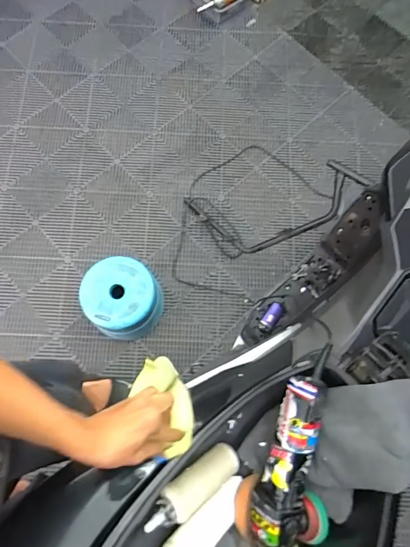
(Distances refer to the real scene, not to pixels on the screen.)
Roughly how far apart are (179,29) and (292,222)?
1063 mm

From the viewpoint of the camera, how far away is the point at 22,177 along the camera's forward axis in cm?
149.7

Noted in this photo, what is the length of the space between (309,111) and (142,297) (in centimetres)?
109.2

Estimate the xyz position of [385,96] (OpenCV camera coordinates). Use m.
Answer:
(0.788, -0.774, 1.636)

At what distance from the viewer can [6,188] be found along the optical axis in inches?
58.51

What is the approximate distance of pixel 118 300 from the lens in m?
1.15

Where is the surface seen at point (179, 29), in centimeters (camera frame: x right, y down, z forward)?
(-11.9, -111.7, 171.7)

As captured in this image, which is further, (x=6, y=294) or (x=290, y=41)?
(x=290, y=41)

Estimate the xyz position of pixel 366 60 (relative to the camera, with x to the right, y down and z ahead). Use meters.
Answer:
(0.715, -0.945, 1.662)

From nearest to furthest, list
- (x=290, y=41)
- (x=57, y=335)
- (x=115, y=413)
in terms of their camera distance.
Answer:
(x=115, y=413) → (x=57, y=335) → (x=290, y=41)

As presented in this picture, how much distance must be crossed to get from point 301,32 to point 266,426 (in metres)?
1.74

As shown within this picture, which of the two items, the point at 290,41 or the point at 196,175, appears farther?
the point at 290,41

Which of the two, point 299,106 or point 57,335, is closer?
point 57,335

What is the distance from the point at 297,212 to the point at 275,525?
1098 millimetres

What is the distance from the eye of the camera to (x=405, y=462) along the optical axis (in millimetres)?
585

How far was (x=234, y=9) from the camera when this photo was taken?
1646 mm

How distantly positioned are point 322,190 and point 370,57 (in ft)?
2.33

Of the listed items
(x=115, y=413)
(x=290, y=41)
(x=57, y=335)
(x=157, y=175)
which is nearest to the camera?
(x=115, y=413)

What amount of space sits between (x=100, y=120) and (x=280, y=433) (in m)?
1.43

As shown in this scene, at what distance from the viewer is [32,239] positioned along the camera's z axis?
4.660 ft

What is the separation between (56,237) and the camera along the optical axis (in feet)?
4.68

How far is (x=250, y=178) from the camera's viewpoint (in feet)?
5.00

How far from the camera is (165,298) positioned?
53.91 inches
